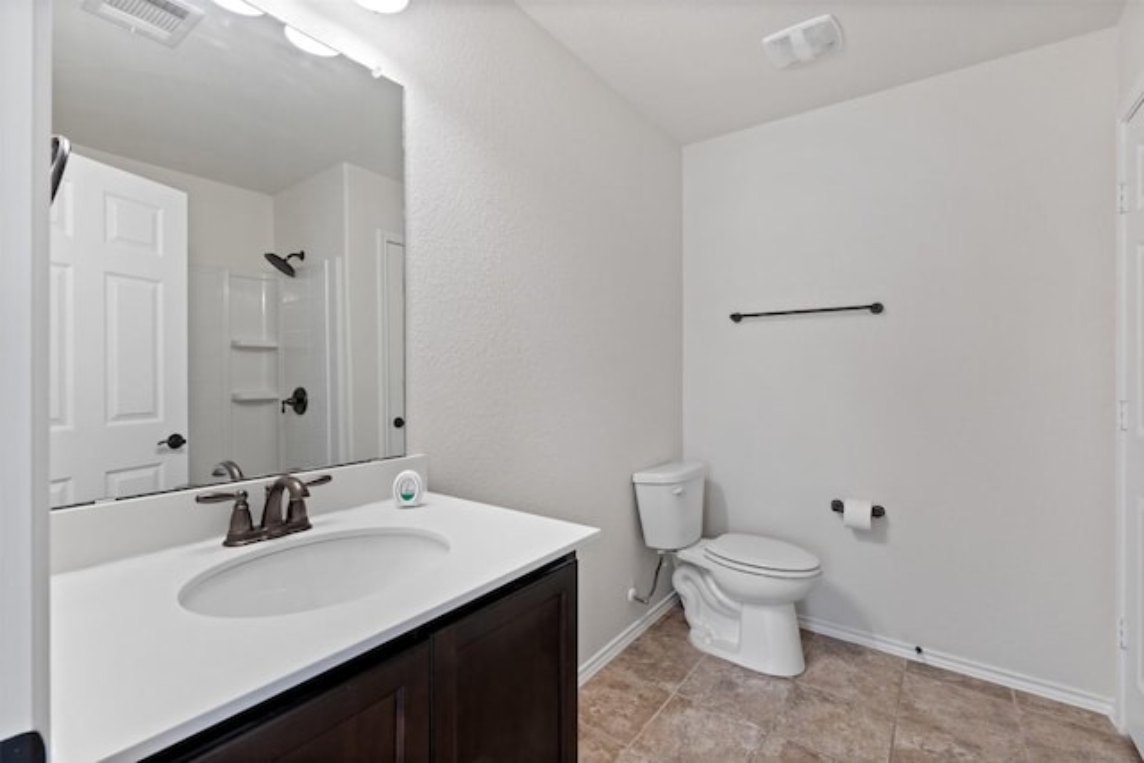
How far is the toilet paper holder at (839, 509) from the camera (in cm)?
222.9
